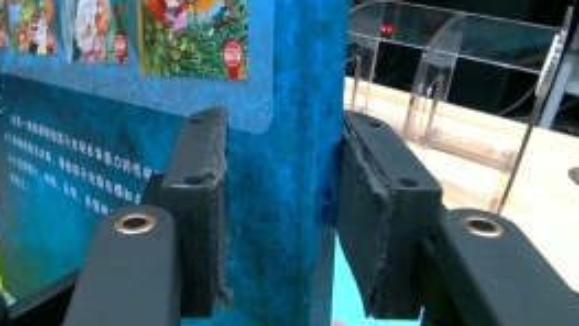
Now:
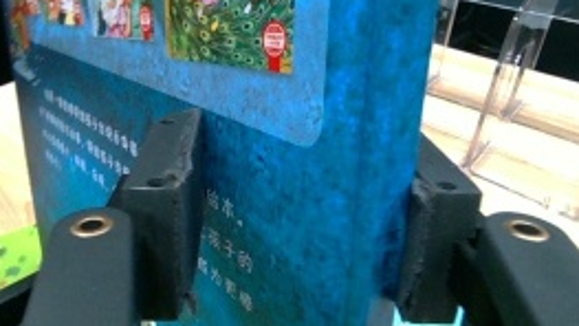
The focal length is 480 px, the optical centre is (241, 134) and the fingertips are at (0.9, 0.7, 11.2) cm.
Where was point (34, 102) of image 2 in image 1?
out of view
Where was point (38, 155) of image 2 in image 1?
[1, 179]
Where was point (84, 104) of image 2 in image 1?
[56, 124]
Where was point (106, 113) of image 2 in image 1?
[79, 130]
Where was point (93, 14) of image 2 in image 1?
[67, 43]
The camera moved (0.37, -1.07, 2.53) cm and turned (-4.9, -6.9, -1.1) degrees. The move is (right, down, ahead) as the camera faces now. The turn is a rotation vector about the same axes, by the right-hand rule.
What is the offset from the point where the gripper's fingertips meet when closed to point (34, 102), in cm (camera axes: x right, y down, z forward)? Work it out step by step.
In image 1: out of view, so can't triangulate
Depth ≈ 22.9 cm
Right of the camera = (x − centre x) × depth / focal length = (34 − 241) × 22.9 / 480 = -9.9 cm
Down from the camera = (y − centre y) × depth / focal length = (102 − 134) × 22.9 / 480 = -1.5 cm
Offset = (right, down, depth) − fingertips = (-9.9, -1.5, 22.9) − (0.9, 0.7, 11.2) = (-10.8, -2.2, 11.7) cm
Between the fingers? no
